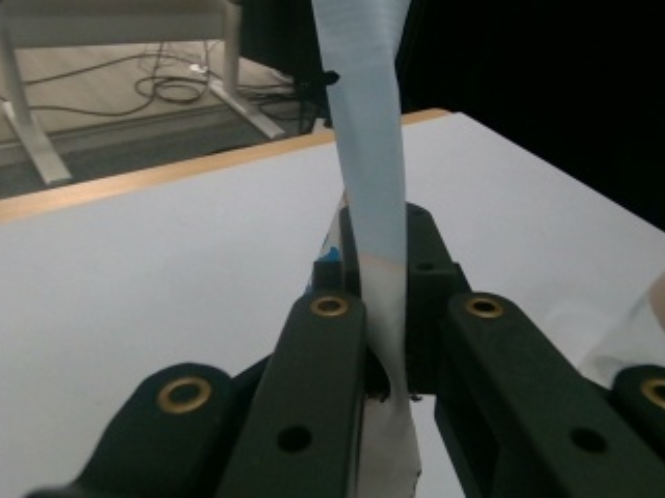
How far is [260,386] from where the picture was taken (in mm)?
60

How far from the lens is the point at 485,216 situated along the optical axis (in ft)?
1.379

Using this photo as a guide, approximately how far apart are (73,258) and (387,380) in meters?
0.269

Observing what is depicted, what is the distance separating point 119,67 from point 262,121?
71.5 centimetres

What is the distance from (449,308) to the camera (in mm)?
76

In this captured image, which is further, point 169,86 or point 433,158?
point 169,86

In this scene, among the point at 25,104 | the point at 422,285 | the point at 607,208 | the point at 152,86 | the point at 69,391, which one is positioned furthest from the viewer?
the point at 152,86

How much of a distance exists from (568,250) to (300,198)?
250 mm

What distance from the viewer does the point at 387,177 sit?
0.084 metres

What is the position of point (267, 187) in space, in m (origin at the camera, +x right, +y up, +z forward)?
(-0.056, 0.053, 0.390)

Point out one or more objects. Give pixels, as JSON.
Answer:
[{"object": "pouch", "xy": [373, 167]}]

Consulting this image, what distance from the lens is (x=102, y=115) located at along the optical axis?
5.505 feet

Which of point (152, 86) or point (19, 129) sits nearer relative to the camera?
point (19, 129)

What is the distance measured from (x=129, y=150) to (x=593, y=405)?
1.697m

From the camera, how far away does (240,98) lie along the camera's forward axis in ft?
6.449

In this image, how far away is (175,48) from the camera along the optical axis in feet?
7.014

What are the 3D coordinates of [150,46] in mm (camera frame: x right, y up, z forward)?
(-838, 937, 2110)

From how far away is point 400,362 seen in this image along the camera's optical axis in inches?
3.42
